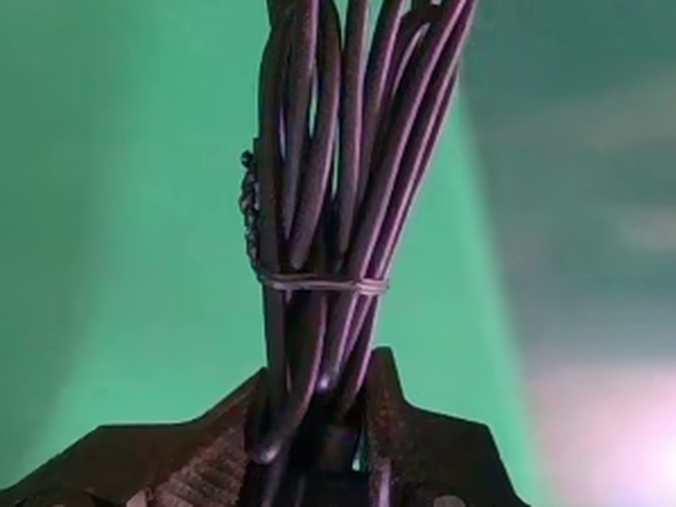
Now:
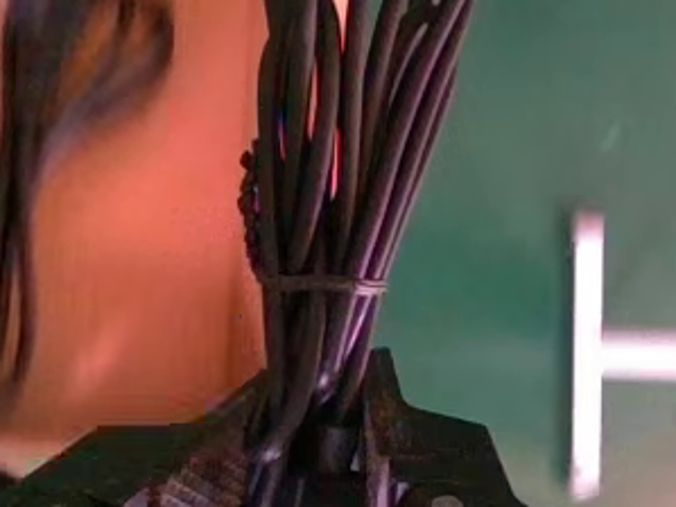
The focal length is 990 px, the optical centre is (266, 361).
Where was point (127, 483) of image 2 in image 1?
on the gripper
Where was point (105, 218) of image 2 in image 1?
out of view
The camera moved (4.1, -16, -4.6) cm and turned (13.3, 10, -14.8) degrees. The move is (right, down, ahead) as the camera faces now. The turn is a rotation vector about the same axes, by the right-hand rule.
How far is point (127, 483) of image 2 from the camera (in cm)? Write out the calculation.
Same point in image 1: it moves with the camera, so can't triangulate
Depth by eye ≈ 11.9 cm
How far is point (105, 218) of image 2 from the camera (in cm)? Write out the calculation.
Same point in image 1: out of view, so can't triangulate
Depth by eye ≈ 39.9 cm
